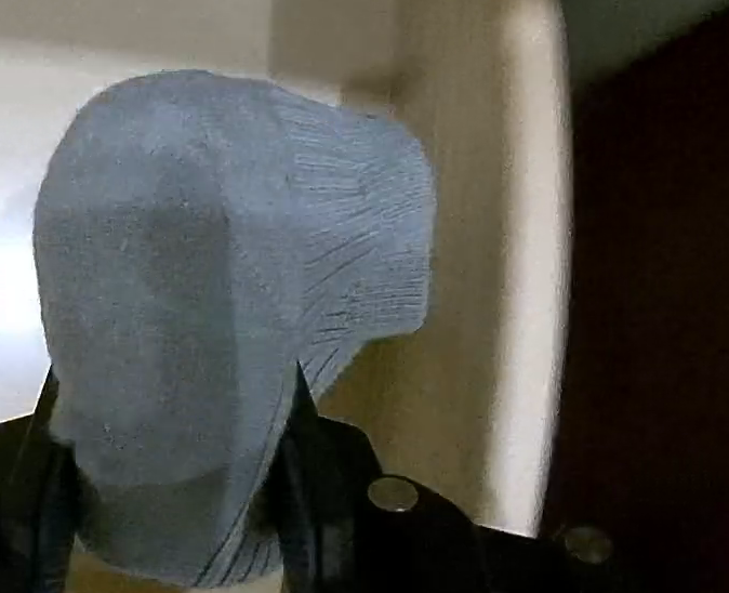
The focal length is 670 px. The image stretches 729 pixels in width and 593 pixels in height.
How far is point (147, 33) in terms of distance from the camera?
0.199 meters

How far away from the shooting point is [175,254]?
90 mm

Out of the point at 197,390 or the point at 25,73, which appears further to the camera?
the point at 25,73

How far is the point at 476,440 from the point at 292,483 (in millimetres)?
53

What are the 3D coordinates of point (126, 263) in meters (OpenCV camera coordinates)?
(-0.033, -0.004, 0.089)

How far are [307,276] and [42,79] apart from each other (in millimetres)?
138

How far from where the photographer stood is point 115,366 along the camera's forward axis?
0.297 feet

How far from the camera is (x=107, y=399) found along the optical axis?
0.299ft

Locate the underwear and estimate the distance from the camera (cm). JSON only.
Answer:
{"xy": [224, 287], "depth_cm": 9.3}

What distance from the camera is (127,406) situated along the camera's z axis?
0.301ft

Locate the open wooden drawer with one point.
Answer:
(489, 222)

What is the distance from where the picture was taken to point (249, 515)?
4.01 inches

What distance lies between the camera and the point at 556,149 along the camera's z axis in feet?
0.444

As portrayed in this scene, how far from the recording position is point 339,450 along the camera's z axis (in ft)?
0.322

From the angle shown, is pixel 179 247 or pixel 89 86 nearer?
pixel 179 247

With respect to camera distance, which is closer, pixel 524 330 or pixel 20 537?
pixel 20 537

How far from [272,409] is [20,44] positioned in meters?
0.162

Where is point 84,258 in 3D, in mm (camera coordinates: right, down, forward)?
(-39, -5, 88)
